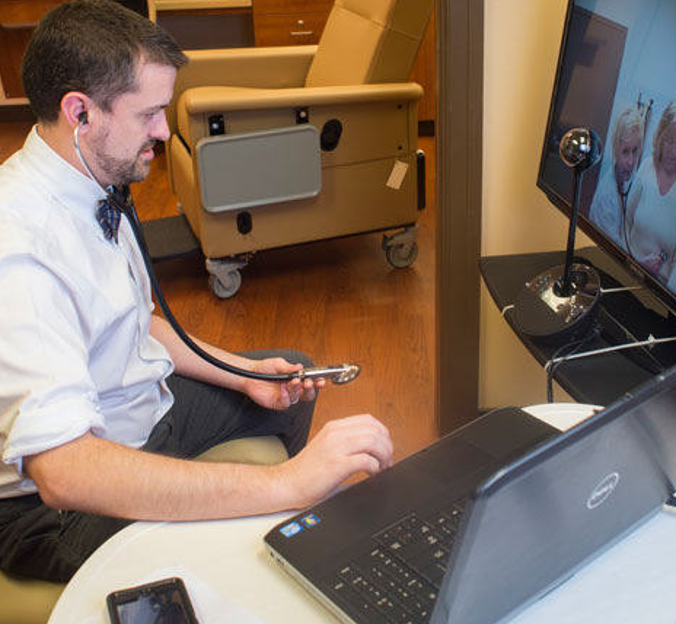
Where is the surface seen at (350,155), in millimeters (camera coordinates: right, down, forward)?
(40, -505, 2889)

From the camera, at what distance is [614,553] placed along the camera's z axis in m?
0.88

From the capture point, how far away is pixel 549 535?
723 mm

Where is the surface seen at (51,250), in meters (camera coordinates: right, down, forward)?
(-0.35, -0.07, 1.09)

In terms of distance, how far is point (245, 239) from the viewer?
9.34ft

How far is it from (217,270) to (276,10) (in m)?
1.81

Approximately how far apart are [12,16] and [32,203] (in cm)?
365

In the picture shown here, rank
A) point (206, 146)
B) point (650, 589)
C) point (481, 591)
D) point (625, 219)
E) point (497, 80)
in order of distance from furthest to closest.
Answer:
1. point (206, 146)
2. point (497, 80)
3. point (625, 219)
4. point (650, 589)
5. point (481, 591)

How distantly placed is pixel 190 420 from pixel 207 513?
500 millimetres

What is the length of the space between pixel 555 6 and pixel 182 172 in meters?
1.56

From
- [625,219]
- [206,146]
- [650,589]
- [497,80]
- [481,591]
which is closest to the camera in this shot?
[481,591]

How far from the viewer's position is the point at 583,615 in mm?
808

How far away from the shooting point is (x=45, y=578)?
1.13 m

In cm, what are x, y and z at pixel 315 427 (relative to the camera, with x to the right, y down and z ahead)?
(-6, 29, 223)

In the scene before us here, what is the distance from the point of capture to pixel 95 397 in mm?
1018

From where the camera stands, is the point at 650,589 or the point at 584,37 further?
the point at 584,37

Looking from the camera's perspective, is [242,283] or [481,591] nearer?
[481,591]

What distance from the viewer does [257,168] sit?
273 cm

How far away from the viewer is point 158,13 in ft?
14.3

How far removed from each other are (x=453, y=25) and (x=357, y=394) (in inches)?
40.8

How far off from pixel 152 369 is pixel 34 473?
34cm

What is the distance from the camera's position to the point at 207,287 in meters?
3.02

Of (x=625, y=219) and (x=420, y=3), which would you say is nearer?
(x=625, y=219)
